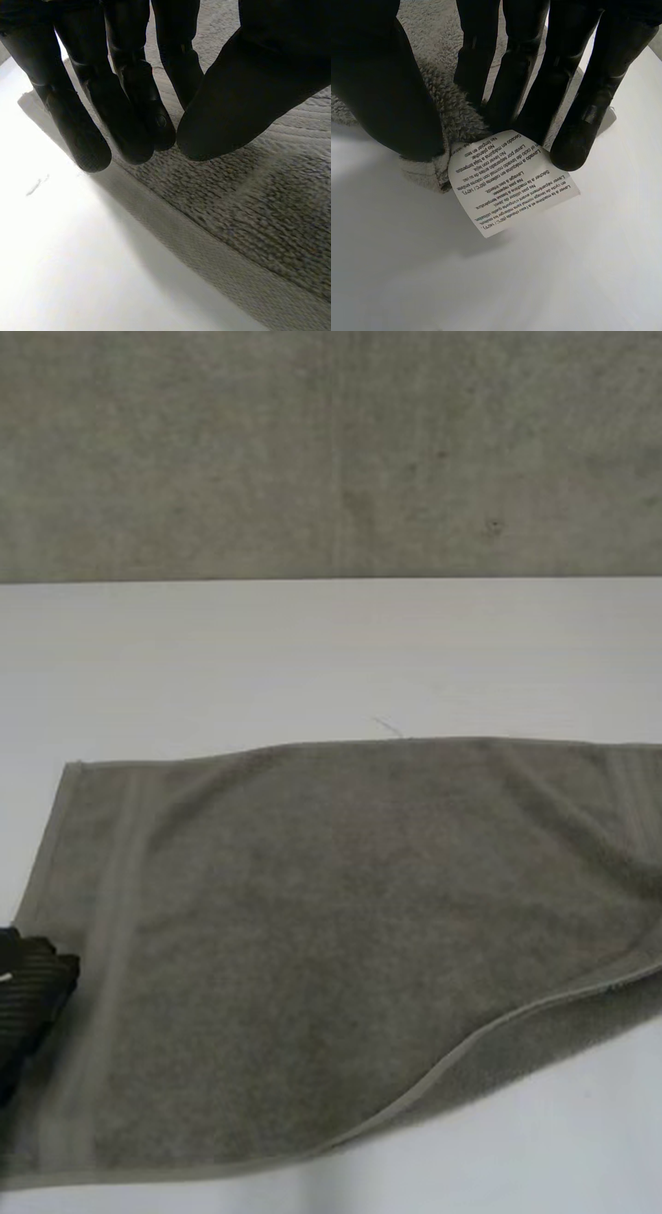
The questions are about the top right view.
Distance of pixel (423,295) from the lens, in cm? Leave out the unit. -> 13
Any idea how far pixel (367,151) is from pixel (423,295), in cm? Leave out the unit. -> 8
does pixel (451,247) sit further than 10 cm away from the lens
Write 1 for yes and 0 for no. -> 1
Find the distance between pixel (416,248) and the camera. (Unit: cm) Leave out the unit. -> 14
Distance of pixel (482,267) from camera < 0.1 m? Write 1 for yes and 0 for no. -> 0
